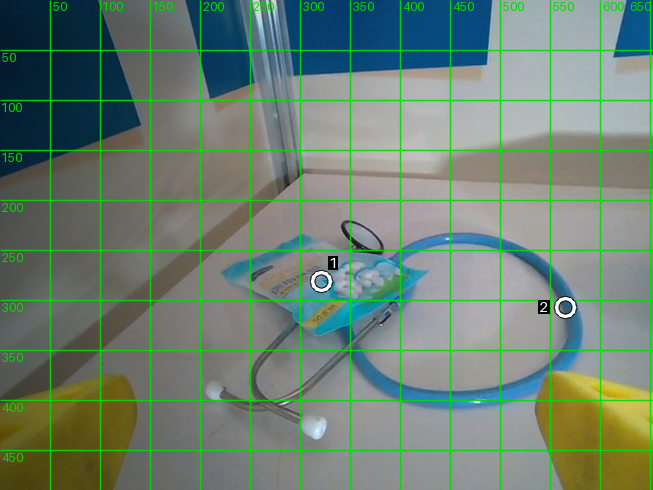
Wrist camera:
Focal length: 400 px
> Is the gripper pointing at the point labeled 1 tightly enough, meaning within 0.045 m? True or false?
false
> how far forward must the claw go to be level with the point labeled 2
0.164 m
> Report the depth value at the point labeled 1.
0.288 m
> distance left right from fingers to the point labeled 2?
right by 0.164 m
